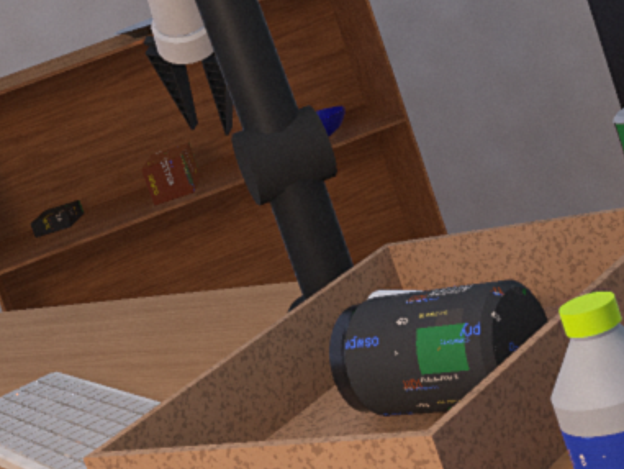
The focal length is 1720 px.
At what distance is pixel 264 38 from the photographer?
4.940ft

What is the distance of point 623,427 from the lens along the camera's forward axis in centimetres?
87.9

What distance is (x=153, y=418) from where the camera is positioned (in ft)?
4.085

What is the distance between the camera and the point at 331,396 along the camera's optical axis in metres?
1.384

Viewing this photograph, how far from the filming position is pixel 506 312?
1195 mm

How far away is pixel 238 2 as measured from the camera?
58.83 inches

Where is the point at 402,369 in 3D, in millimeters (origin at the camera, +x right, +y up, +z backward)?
(64, -96, -1220)

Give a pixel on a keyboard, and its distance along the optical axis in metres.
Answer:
(48, 430), 1.520 metres

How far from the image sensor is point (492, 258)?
142.8 centimetres

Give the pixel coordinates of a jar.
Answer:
(428,345)

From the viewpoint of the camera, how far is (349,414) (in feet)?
4.351
